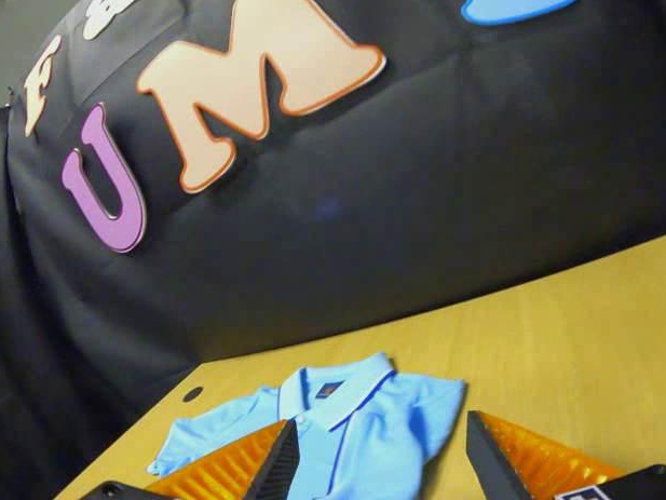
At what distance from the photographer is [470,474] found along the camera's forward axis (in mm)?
171

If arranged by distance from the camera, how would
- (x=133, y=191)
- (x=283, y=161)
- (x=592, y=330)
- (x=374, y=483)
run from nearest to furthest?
1. (x=374, y=483)
2. (x=592, y=330)
3. (x=283, y=161)
4. (x=133, y=191)

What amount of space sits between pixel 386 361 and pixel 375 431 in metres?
0.114

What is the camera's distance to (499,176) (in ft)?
1.181

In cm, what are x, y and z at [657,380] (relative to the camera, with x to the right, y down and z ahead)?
(22.3, 9.9, 14.2)

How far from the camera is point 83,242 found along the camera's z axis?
642mm

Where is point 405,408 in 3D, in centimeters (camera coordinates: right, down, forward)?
(6.4, 16.7, 28.5)

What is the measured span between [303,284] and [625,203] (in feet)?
1.535

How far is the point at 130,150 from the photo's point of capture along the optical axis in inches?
20.37

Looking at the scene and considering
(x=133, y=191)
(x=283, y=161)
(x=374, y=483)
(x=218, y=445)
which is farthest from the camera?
(x=133, y=191)

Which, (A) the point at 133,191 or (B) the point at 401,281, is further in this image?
(A) the point at 133,191

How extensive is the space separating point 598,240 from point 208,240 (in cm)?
56.8

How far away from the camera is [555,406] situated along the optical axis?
18.7cm

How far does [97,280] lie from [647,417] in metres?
0.933

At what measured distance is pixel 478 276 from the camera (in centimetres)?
41.9

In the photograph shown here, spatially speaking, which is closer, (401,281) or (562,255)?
(562,255)

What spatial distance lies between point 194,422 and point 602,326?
55.7 centimetres

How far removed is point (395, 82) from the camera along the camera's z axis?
0.364 meters

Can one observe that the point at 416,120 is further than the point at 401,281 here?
No

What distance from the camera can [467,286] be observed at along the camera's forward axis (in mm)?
431

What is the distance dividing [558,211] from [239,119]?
442mm

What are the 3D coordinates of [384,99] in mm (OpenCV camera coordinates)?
(56, -205, 375)

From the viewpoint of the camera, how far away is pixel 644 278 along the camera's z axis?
250mm
